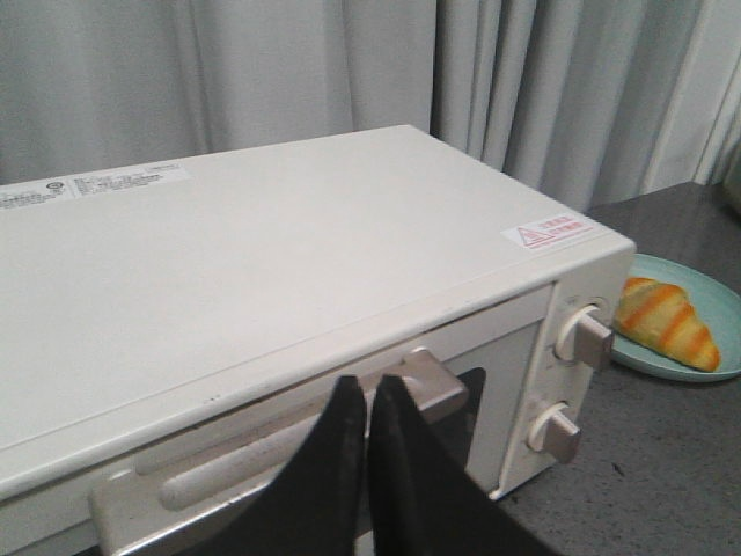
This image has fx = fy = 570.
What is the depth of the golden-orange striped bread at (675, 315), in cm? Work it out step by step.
True span ≈ 6.1 cm
Opposite edges: (660, 352), (685, 292)
Span in pixels = sqrt((685 - 660)^2 + (352 - 292)^2) = 65 px
Distance = focal length * true span / span in pixels = 570 * 6.1 / 65 = 53.5 cm
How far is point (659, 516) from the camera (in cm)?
39.0
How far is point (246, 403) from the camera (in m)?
0.195
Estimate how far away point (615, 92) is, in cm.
70.3
